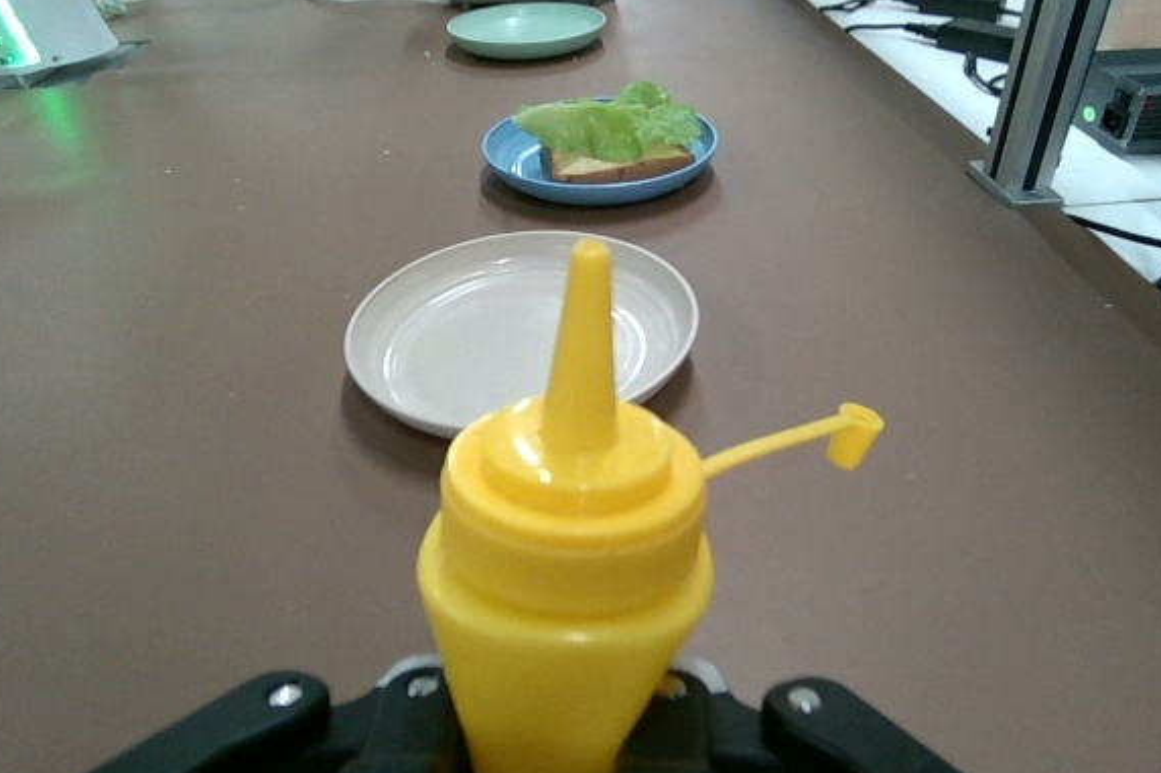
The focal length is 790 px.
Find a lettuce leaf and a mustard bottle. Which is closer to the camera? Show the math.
Lettuce leaf: at (616, 128), depth ≈ 63.7 cm
Mustard bottle: at (563, 565), depth ≈ 9.7 cm
Depths: 9.7 < 63.7
Closer: mustard bottle
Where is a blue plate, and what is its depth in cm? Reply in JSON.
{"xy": [512, 149], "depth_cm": 67.5}
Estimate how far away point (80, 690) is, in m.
0.294
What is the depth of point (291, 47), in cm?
100.1
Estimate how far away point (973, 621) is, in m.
0.310
